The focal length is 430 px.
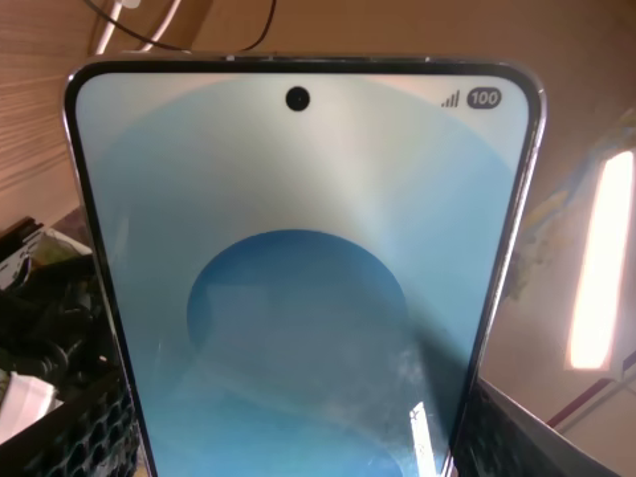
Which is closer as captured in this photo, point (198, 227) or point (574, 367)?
point (198, 227)

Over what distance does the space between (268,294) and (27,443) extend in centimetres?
4.2

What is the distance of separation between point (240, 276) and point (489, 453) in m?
0.054

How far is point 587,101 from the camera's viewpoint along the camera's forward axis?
851mm

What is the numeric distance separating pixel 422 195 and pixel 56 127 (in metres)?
0.545

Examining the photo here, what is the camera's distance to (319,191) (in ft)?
0.224

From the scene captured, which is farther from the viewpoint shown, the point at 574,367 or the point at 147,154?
the point at 574,367

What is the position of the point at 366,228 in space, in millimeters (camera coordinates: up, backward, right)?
(2, -71, 8)

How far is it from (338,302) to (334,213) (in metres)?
0.017

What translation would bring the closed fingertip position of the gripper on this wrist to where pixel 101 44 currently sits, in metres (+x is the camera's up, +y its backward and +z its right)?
(0.252, -0.373, -0.238)

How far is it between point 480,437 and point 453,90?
0.062 meters

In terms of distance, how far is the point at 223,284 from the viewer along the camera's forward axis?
7.5cm

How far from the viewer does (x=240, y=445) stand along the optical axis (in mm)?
92

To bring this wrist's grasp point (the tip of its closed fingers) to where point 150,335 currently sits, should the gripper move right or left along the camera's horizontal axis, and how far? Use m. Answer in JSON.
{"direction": "left", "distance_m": 0.026}

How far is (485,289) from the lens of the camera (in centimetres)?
7.6

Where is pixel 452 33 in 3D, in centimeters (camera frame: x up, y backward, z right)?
(37.6, -79.6, 24.6)

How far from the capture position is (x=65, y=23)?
1.281ft

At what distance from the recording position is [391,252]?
0.240 feet

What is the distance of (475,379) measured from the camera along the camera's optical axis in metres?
0.085

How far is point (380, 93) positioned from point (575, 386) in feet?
10.952

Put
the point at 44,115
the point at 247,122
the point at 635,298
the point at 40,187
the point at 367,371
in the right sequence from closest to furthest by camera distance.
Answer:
the point at 247,122, the point at 367,371, the point at 44,115, the point at 40,187, the point at 635,298

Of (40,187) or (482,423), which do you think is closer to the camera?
(482,423)

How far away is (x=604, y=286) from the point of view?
8.163 feet

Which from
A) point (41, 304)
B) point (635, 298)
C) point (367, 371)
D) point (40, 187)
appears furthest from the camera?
point (635, 298)

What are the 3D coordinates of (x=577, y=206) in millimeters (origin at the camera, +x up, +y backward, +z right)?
(174, -2356, 1389)

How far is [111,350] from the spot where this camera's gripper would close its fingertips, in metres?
0.431

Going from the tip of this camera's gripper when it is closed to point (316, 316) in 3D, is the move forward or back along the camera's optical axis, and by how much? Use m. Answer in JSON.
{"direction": "back", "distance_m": 0.017}
